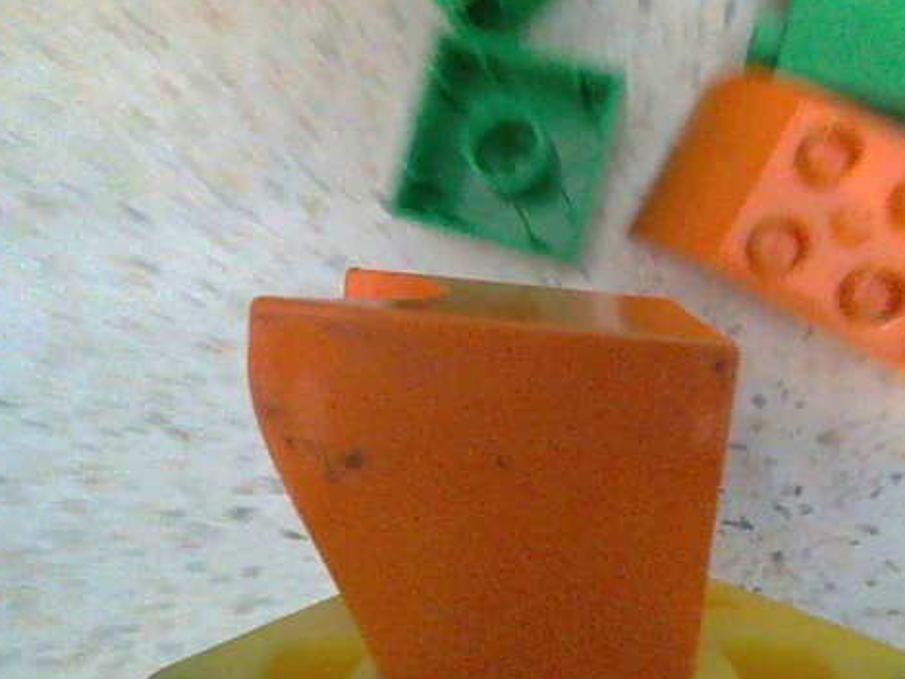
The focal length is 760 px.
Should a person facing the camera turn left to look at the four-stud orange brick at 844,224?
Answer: yes
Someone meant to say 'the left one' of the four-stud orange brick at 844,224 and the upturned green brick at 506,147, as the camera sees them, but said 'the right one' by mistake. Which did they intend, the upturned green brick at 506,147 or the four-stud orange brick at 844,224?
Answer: the upturned green brick
